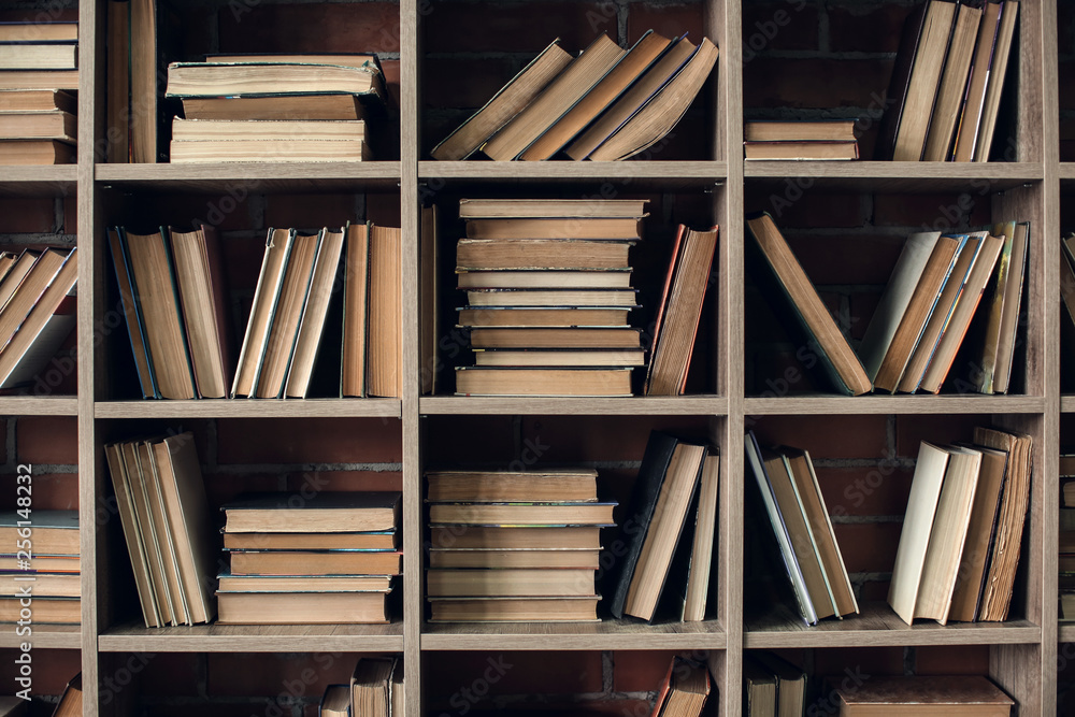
Before I pick it up, is the bottom shelf books near (514, 545) wider than 500 millimetres? Reply YES or NO.
=> NO
How long is the row of upright books near (276, 317) please? Don't use digits.
=> Three hundred twenty-six millimetres
i need the depth for the wooden shelf board near (573, 406)
Don't use digits.
=> One thousand eighty-six millimetres
